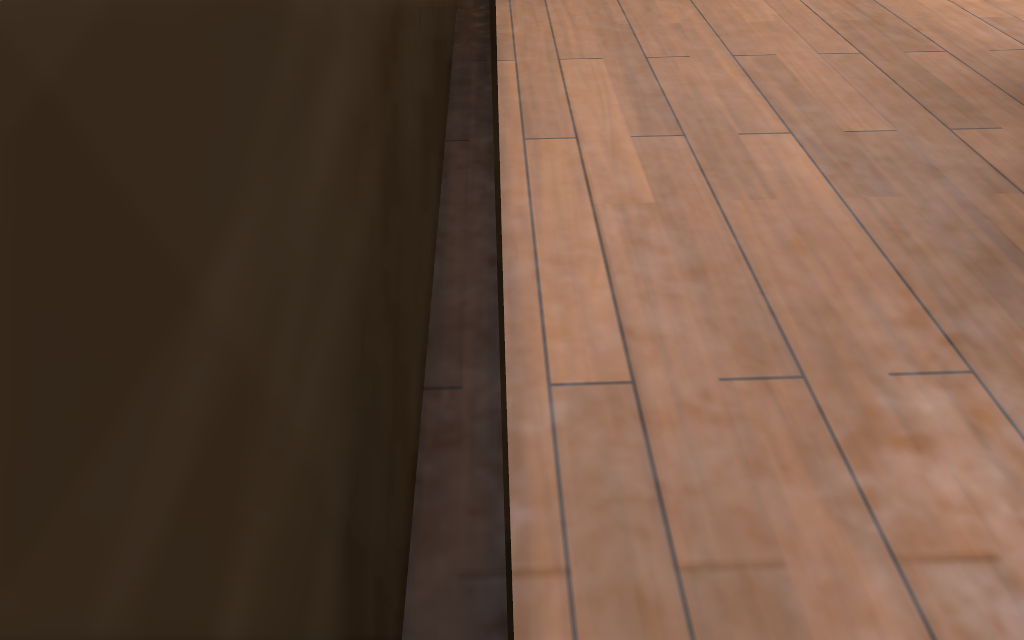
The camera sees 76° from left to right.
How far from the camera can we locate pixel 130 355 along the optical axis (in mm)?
142

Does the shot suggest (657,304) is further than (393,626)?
Yes

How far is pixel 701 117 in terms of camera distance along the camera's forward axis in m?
1.144

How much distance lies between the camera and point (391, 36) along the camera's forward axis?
0.529 meters

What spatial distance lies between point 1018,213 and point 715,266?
1.523ft

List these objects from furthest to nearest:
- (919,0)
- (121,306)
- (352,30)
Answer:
(919,0)
(352,30)
(121,306)

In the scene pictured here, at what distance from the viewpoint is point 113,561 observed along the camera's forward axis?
13.3 centimetres

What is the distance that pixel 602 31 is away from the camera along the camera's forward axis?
57.79 inches

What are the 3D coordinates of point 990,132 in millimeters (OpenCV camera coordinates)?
(800, -313, 1095)

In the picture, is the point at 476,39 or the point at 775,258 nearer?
the point at 775,258

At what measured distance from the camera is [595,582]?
0.526 metres

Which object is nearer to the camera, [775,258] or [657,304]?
[657,304]

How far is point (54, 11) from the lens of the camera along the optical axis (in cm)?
12.0

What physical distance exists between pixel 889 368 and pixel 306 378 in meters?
0.649

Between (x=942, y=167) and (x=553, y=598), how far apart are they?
3.024ft

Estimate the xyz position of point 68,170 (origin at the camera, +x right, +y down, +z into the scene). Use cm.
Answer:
(-8.3, -2.8, 12.3)

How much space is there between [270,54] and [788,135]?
1.038 meters

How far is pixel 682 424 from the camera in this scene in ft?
2.113

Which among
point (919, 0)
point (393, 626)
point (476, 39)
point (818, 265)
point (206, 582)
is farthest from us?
point (919, 0)

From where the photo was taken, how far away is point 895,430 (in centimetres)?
63.7

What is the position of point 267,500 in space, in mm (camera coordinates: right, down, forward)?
(-83, 61, 221)

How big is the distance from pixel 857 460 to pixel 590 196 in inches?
20.04

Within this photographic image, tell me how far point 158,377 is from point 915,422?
69.1cm
